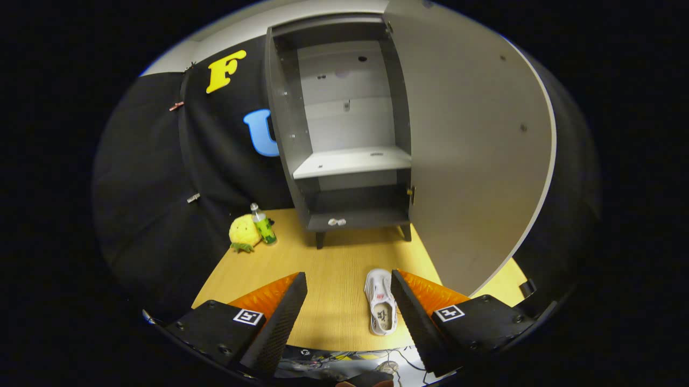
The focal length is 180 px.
- Compute the depth of the wooden tabletop near x=334, y=268 in camera coordinates. [centimeters] Answer in JSON.
- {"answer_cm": 52.5}
- Which object lies further away from the lens, the point at x=391, y=301 or the point at x=412, y=159? Answer in JSON.
- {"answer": "point at x=412, y=159"}
- Distance from camera to the point at x=282, y=221: does it exceed 46 centimetres? Answer in JSON.
- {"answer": true}
- Along the optical axis, what's the offset from the point at x=463, y=300 to the point at x=323, y=114? [centimeters] Answer in JSON.
- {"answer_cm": 54.0}
- Depth reading at the point at x=213, y=227? [centimeters] Answer in JSON.
- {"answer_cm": 85.5}
- Is the point at x=440, y=178 out past 43 centimetres from the camera? Answer in JSON.
- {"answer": false}
- In three-dimensional space, how far apart are the point at x=323, y=114 and the point at x=391, y=301? [centimeters] Answer in JSON.
- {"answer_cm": 74.2}
